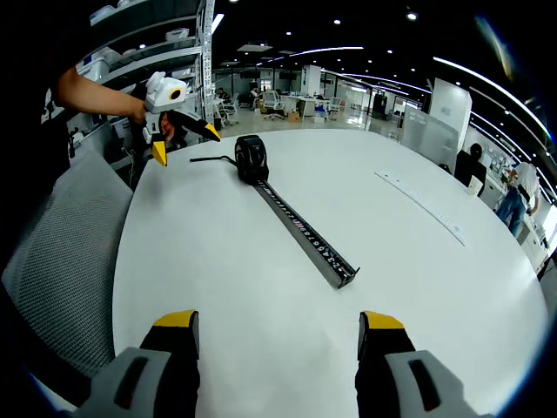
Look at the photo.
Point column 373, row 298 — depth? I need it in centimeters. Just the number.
16.4
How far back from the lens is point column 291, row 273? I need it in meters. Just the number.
0.187
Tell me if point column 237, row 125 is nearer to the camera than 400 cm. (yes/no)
Yes
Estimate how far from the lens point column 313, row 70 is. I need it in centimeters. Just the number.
392.3
